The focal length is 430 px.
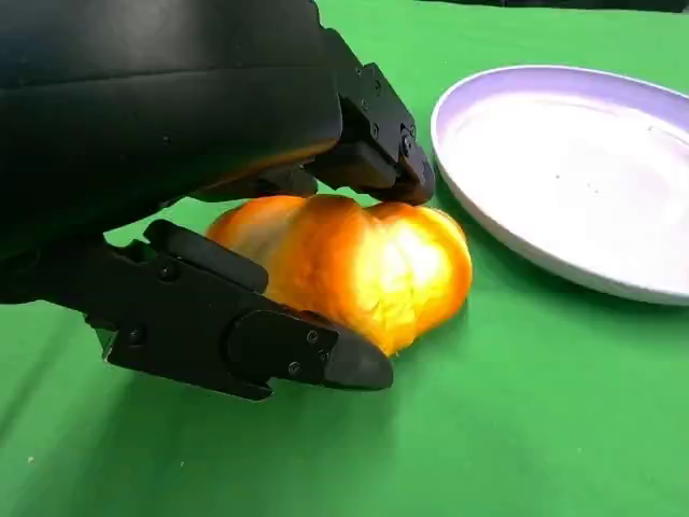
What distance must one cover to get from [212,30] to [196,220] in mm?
156

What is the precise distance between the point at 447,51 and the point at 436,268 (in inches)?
11.53

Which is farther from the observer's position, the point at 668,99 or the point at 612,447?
the point at 668,99

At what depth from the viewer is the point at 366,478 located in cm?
13.6

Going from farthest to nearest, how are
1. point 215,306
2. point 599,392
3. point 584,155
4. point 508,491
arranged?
point 584,155 → point 599,392 → point 508,491 → point 215,306

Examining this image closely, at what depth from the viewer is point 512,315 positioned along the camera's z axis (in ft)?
0.595

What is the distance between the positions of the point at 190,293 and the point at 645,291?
0.543 feet

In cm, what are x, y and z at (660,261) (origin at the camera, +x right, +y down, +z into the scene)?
(15.0, 0.0, 20.3)

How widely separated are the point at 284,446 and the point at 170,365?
0.238 ft

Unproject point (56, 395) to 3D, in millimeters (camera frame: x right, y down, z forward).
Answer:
(-105, 49, 150)

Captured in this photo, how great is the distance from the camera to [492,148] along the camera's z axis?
253mm

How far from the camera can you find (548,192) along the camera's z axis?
0.234m

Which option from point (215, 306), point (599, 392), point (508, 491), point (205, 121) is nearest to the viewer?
point (205, 121)

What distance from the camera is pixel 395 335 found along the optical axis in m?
0.128

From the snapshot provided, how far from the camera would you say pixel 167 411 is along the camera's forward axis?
14.8cm

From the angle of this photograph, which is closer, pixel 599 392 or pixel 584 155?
pixel 599 392

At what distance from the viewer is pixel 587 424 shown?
0.150 metres

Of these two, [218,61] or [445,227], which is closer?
[218,61]

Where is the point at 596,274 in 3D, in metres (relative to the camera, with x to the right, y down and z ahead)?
(0.096, 0.005, 0.164)

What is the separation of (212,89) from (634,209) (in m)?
0.239

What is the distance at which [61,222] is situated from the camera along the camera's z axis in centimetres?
6.1

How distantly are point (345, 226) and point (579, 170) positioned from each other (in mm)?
188

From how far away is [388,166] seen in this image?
0.416 feet
